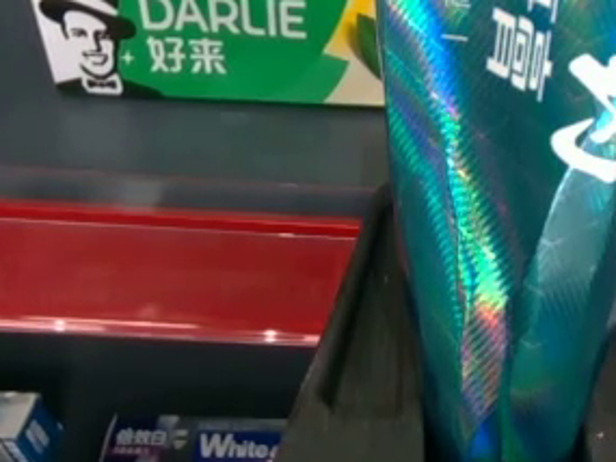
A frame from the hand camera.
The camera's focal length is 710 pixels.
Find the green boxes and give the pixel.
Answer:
(202,7)
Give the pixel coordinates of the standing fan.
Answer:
No standing fan in view, so I can't say.
